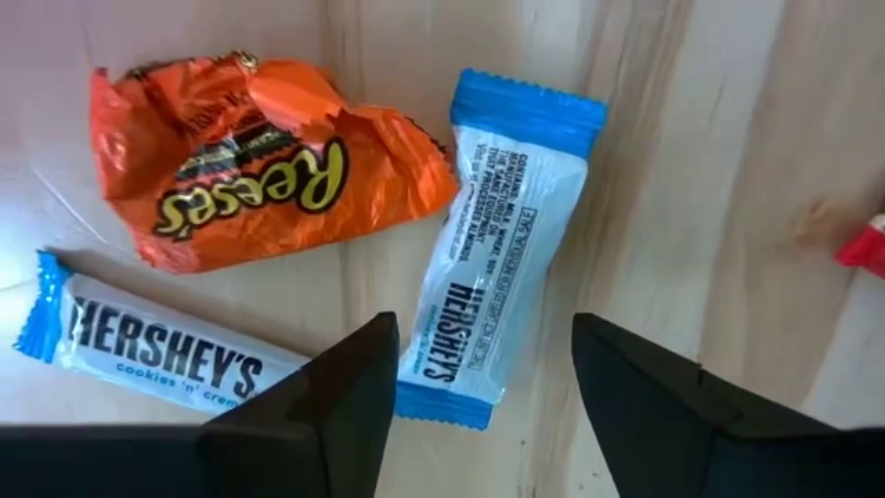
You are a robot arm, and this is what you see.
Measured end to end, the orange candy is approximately 71 mm.
